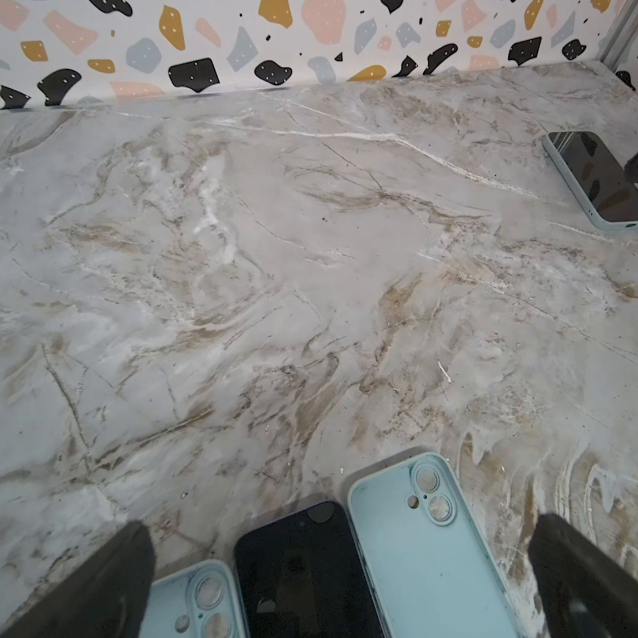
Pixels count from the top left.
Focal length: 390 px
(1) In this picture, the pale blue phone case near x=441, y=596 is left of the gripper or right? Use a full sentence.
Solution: In the photo, the pale blue phone case near x=441, y=596 is found to the right of the gripper.
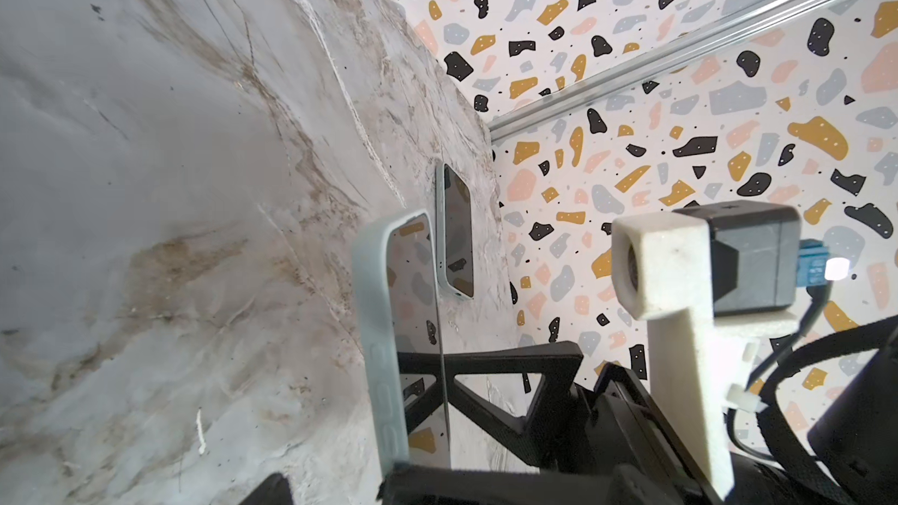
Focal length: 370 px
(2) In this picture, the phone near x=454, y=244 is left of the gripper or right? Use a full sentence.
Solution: In the photo, the phone near x=454, y=244 is found to the right of the gripper.
